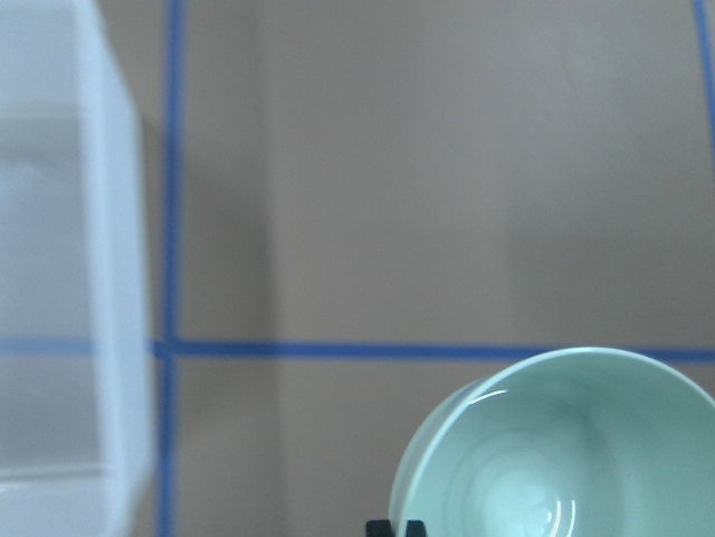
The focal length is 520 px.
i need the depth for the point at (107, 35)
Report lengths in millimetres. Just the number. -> 318
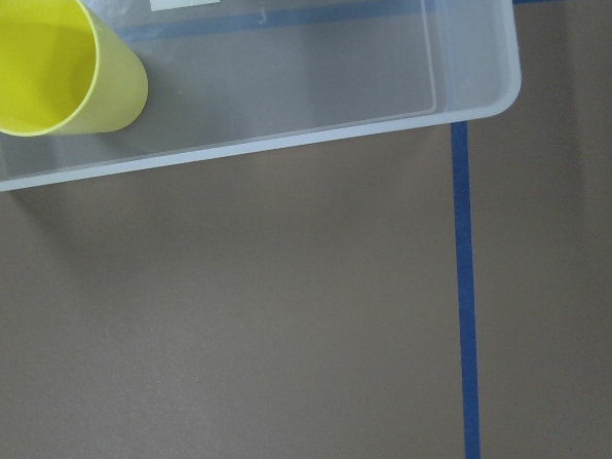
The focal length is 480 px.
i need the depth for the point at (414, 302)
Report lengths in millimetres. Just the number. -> 306
